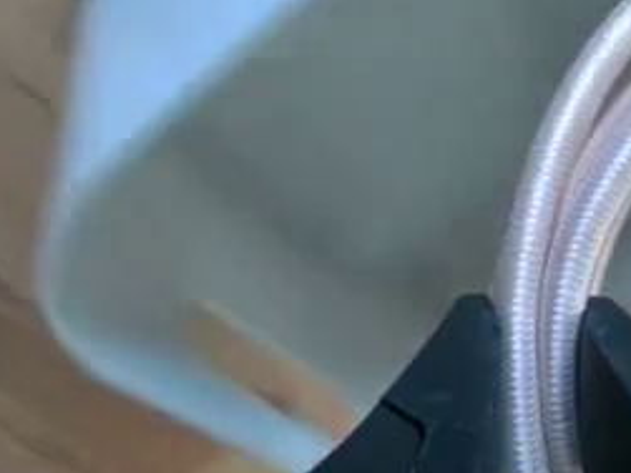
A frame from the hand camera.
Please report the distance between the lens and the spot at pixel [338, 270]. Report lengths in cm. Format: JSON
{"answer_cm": 24.4}

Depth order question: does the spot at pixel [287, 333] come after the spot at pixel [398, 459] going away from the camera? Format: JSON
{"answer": true}

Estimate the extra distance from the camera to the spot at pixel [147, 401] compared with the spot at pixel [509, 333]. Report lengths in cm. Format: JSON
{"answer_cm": 15.5}

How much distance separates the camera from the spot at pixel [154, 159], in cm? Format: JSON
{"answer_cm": 20.2}

